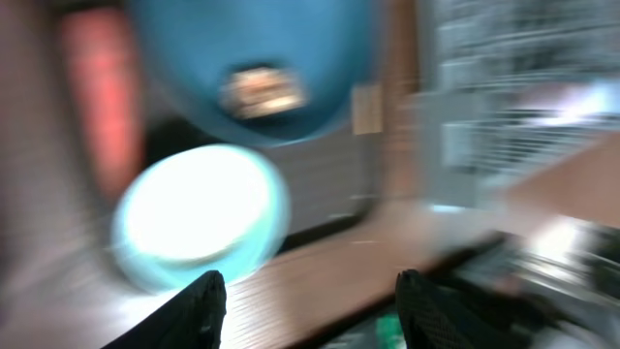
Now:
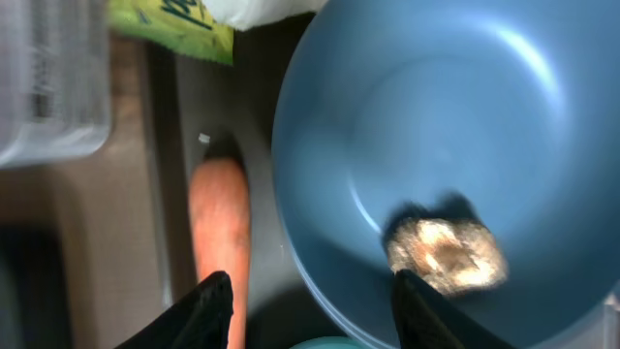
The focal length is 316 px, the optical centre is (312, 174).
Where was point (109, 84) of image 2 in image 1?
out of view
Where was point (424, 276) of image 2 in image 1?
[254, 99]
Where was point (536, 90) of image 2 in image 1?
out of view
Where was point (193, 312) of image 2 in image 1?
on the gripper
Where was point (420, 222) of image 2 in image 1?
[250, 67]
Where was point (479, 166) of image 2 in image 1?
[285, 37]
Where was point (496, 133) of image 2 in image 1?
[294, 16]
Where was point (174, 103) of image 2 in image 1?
out of view
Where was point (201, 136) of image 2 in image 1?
out of view
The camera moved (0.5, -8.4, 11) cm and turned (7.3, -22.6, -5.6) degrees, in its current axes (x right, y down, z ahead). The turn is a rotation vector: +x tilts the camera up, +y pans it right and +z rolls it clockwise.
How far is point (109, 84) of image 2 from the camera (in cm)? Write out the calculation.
Match in image 1: out of view, so can't triangulate
Estimated depth ≈ 16.0 cm
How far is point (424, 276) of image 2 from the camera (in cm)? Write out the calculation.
Match in image 1: (254, 99)
Lens distortion: small
Without the rotation = (254, 99) rotated by (-7.3, 22.6, 5.6) degrees = (386, 141)
Shift in y = 141 - 276 = -135 px
Pixels from centre = 141 - 174 = -33 px
Depth = (focal length * move down - pixels from centre * move ahead) / shift = (316 * (-8.4) - (-33) * 11) / (-135) = (-2654.4 - (-363)) / (-135) = -2291.4 / (-135) = 17.0 cm
